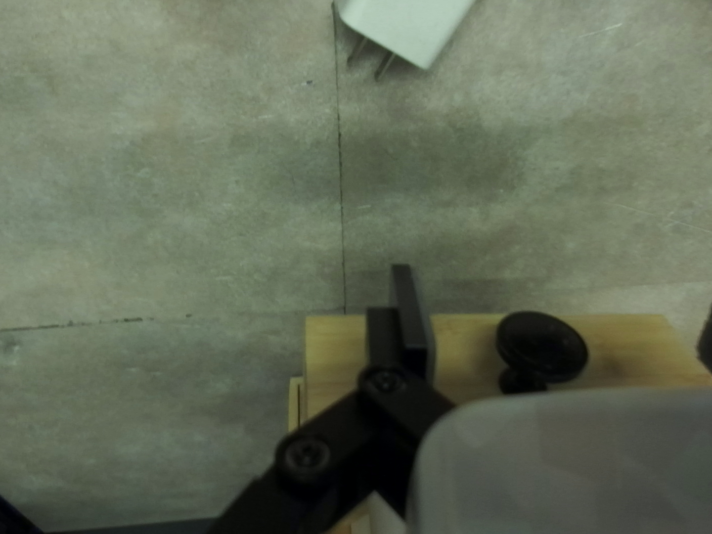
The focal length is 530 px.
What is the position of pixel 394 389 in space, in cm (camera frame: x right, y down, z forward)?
(0.7, 2.4, 10.4)

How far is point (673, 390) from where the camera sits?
0.271 feet

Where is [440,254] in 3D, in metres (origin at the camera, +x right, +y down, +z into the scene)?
(0.048, -0.007, 0.301)

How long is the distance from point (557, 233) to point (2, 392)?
37.2 centimetres

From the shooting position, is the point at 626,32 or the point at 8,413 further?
the point at 8,413

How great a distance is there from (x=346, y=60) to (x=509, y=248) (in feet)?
0.475

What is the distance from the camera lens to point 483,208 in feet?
0.919

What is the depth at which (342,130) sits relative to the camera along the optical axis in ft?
0.790

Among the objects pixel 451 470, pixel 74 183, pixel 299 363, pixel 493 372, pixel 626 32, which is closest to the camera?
pixel 451 470

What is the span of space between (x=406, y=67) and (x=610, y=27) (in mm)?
85

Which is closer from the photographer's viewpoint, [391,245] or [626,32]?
[626,32]

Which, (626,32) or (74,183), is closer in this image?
(626,32)

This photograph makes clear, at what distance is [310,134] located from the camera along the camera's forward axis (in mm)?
239

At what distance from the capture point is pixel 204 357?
0.346m

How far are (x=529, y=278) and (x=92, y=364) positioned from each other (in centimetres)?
28.3

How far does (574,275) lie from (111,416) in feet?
1.101

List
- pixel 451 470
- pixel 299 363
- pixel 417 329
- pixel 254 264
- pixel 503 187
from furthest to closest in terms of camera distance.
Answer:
pixel 299 363, pixel 254 264, pixel 503 187, pixel 417 329, pixel 451 470

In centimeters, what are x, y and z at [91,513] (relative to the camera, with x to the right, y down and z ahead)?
(-25.1, 23.5, 49.8)

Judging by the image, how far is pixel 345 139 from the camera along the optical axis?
24.4 centimetres

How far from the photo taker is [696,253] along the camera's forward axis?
31.8 cm

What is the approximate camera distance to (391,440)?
0.103 meters

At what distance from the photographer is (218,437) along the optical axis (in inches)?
16.52

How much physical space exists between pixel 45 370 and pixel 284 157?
0.227m
